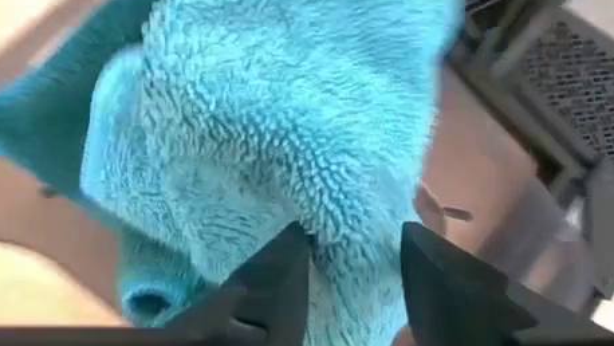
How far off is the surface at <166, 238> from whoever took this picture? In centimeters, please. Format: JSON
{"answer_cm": 13.1}
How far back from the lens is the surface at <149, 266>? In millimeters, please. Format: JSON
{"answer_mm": 144}
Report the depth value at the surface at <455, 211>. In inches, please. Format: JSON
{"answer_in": 9.4}
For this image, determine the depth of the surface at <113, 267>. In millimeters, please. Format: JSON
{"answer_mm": 199}
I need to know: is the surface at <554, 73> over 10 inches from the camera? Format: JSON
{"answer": true}
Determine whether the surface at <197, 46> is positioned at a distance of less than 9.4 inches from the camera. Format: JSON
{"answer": true}
